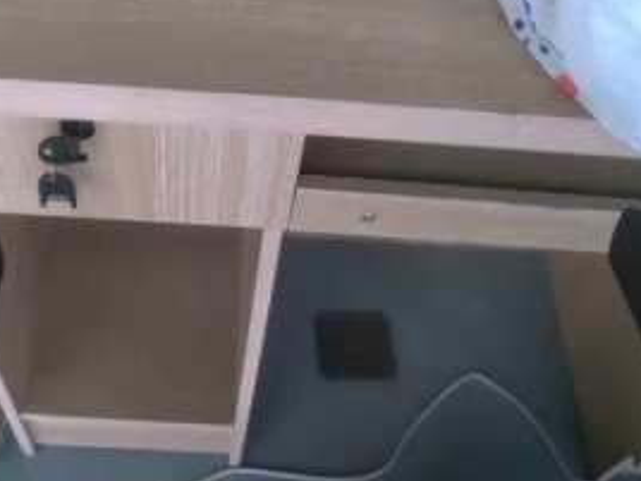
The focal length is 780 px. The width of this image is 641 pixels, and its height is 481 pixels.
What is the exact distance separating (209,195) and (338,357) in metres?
0.64

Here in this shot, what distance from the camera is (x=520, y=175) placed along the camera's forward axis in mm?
552

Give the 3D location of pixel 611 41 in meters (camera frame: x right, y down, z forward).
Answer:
(0.140, -0.096, 0.405)

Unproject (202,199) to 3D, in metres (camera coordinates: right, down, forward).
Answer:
(-0.080, -0.027, 0.519)

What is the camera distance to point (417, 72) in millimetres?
468

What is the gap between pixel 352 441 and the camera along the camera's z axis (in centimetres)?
104.5

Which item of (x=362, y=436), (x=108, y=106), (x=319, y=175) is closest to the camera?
(x=108, y=106)

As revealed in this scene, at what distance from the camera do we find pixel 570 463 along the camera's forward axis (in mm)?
1082

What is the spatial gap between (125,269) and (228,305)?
14.3cm

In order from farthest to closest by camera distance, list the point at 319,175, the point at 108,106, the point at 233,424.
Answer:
1. the point at 233,424
2. the point at 319,175
3. the point at 108,106

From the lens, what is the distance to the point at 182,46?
45.2 cm

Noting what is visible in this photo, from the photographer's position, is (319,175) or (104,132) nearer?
(104,132)

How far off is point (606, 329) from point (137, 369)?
61.8cm

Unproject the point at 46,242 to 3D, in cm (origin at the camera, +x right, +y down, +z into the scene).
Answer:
(-36.0, 0.3, 99.4)

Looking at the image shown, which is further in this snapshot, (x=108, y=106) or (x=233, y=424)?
(x=233, y=424)

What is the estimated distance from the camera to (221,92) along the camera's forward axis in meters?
0.43

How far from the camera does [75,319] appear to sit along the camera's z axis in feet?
3.11

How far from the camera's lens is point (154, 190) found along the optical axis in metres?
0.51

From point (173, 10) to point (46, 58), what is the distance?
0.279 ft

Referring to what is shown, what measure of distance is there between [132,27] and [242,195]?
12.8cm

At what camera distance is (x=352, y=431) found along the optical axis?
41.48 inches

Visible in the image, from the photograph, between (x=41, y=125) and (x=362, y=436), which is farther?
(x=362, y=436)

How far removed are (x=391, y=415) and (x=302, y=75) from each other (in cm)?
71.6
